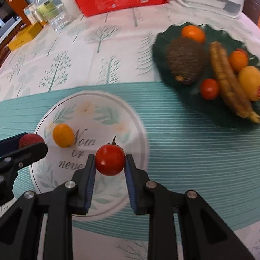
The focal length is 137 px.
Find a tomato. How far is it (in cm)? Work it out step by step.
Location: (110, 162)
Endpoints: (101, 146), (118, 173)
Apparent span = sqrt((118 - 101)**2 + (173 - 146)**2) = 32 px
Real span ~ 2.8 cm
Depth = focal length * real span / apparent span = 137 * 2.8 / 32 = 12.0 cm
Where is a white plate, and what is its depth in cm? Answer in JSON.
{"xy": [131, 111], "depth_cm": 19.3}
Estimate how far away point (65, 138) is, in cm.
18.2
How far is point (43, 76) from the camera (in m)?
0.29
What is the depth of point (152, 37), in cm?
24.2
